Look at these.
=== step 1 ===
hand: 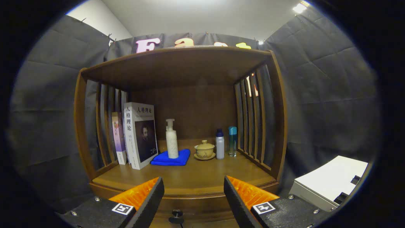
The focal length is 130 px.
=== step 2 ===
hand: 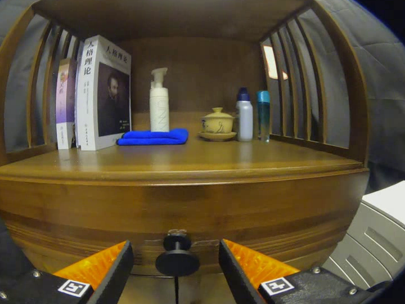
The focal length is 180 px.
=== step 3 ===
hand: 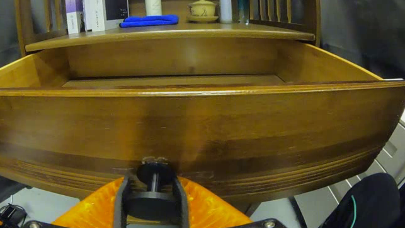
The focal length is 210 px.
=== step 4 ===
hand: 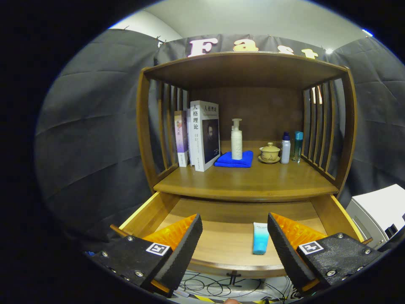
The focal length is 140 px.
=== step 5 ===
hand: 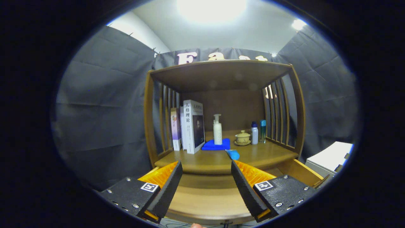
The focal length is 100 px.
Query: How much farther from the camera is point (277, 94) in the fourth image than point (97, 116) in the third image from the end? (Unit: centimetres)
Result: 37.8 centimetres.
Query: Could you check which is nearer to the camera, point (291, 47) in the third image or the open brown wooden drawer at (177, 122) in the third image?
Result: The open brown wooden drawer at (177, 122) in the third image.
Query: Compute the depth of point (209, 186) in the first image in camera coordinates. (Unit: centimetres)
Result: Roughly 27.0 centimetres.
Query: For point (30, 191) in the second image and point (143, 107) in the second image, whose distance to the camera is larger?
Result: Point (143, 107) in the second image.
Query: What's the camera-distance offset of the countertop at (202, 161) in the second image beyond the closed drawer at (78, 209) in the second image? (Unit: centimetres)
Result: Roughly 5.7 centimetres.
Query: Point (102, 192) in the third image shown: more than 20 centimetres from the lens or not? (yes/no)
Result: No.
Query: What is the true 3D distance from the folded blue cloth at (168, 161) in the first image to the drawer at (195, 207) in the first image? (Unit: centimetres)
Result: Roughly 23.8 centimetres.
